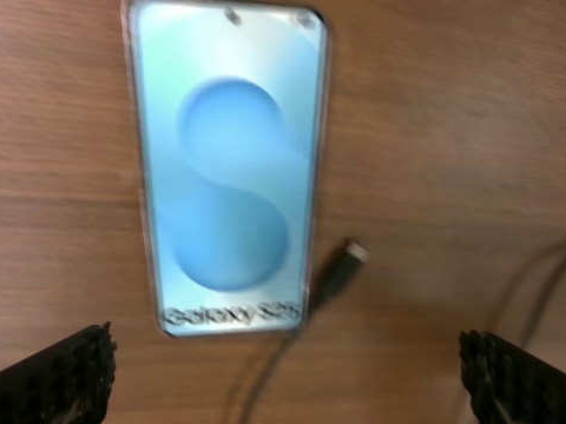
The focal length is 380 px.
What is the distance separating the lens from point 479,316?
228mm

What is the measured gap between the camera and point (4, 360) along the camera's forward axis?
0.601 ft

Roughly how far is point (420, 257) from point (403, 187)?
0.04 meters

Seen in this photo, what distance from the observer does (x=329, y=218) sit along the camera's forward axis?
0.18 metres

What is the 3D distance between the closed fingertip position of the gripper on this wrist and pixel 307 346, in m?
0.12

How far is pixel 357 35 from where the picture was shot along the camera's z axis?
15.3cm

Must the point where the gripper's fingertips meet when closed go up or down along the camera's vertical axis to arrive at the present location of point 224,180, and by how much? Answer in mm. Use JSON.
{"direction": "up", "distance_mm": 47}

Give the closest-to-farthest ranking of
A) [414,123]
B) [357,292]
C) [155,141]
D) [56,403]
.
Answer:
[56,403] < [155,141] < [414,123] < [357,292]

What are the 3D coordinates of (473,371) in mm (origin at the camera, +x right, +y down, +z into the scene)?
(49, 41, 95)

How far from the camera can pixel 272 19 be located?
138mm

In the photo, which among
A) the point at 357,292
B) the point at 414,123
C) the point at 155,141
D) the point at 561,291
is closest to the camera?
the point at 155,141

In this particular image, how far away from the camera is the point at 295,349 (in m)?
0.21

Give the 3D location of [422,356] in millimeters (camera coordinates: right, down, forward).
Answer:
(87, 90, 233)

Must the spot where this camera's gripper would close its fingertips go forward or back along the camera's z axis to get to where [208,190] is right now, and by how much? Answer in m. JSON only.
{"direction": "forward", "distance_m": 0.064}

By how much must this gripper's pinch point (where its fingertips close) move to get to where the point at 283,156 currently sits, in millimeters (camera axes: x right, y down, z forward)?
(-2, -58, 67)

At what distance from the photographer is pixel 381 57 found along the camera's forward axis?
157mm

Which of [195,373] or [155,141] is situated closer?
[155,141]

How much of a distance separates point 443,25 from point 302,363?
184 millimetres

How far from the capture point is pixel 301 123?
0.16 meters

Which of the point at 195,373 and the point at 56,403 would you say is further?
the point at 195,373

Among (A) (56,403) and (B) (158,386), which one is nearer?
(A) (56,403)

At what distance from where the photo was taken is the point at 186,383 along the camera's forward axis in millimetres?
208

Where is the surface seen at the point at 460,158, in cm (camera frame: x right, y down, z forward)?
(8.6, -2.6, 18.3)

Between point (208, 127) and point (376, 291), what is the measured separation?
0.12 m

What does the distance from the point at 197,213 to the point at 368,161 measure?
0.263 feet

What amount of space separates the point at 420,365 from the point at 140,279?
0.575ft
